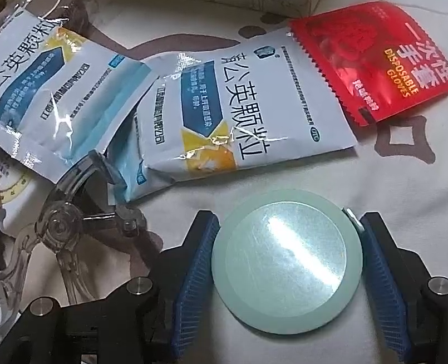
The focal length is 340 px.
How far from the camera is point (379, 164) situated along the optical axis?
0.121 metres

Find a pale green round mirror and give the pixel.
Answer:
(287, 259)

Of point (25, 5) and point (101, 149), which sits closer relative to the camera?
point (101, 149)

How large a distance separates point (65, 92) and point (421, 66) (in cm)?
15.5

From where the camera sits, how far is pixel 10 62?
129 millimetres

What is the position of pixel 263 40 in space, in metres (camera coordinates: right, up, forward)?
(0.017, 0.065, 0.148)

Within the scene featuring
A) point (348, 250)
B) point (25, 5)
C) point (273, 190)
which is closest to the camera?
point (348, 250)

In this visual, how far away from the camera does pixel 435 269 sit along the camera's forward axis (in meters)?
0.103

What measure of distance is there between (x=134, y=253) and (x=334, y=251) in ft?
0.239

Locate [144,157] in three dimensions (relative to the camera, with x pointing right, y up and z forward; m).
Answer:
(-0.030, 0.008, 0.126)

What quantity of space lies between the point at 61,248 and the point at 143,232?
33mm

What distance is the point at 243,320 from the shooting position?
0.105 metres

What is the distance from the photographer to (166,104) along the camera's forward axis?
0.447 ft

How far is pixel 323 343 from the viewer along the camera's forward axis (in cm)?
10.3

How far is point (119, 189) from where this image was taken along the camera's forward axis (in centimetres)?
12.8

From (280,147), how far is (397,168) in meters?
0.046

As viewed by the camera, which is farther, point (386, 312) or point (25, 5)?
point (25, 5)

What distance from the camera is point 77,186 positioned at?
11.5 centimetres

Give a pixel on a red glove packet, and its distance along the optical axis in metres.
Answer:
(376,62), 0.132 metres
